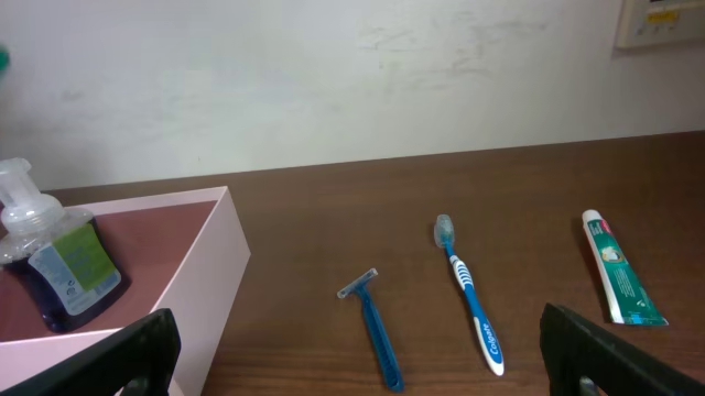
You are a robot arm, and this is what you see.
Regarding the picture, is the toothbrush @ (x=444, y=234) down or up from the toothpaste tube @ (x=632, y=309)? up
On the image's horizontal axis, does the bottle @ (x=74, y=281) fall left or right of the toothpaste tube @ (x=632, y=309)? left
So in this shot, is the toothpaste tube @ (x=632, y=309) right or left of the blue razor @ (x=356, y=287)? right
